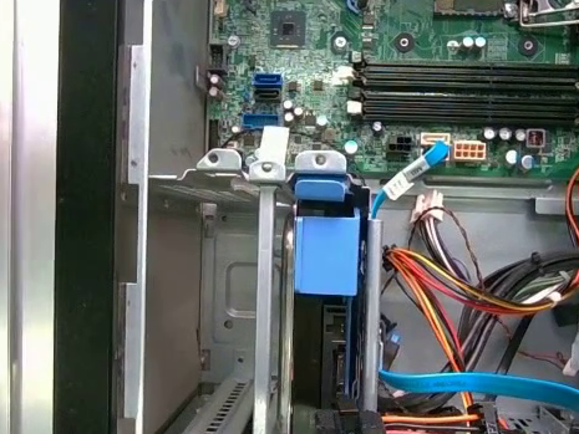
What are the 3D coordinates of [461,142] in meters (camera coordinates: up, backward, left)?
(0.044, -0.286, -0.101)

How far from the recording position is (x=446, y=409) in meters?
0.240

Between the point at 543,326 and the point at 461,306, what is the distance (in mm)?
69

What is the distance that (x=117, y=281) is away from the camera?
15.7 cm

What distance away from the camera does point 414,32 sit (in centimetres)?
30.1

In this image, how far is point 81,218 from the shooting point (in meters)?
0.156

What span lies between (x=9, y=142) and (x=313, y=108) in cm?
20.8

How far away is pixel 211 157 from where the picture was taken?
17.0cm

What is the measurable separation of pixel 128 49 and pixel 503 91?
0.221 meters

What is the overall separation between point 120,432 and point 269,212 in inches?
3.41

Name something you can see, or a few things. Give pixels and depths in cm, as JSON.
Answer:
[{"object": "disk", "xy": [326, 315], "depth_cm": 16.8}]

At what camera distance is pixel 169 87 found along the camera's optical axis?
0.257 meters

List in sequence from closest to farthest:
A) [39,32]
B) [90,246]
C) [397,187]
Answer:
1. [90,246]
2. [397,187]
3. [39,32]

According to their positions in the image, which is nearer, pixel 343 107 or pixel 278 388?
pixel 278 388

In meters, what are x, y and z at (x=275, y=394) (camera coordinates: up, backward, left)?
(-0.063, -0.170, 0.005)

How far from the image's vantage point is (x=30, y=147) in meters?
0.343

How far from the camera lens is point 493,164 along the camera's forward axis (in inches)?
11.54

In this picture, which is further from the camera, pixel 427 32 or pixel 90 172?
pixel 427 32
